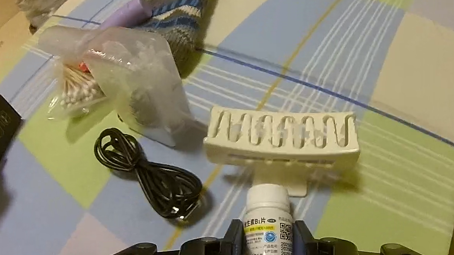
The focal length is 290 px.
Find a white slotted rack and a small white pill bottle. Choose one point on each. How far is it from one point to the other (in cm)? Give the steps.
White slotted rack: pixel (283, 137), depth ~ 15.5 cm
Small white pill bottle: pixel (268, 226), depth ~ 12.8 cm
Gap across the image ~ 4.3 cm
Depth gap = 15.5 - 12.8 = 2.7 cm
Straight-line distance = sqrt(gap across the image**2 + depth gap**2) = sqrt(4.3**2 + 2.7**2) = 5.1 cm
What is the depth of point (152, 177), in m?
0.172
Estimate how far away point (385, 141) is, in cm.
19.9
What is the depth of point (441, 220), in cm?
16.8
